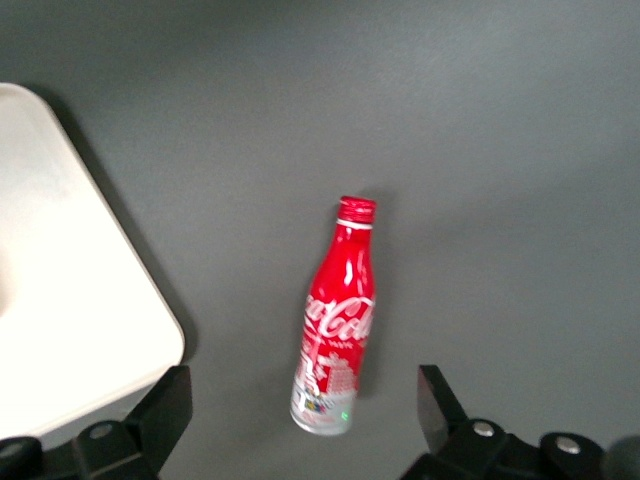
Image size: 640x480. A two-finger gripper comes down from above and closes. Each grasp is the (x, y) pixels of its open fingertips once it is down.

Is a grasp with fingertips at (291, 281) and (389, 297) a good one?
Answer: Yes

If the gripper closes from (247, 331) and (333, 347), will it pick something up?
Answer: No

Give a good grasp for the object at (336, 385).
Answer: [[292, 305], [380, 318]]

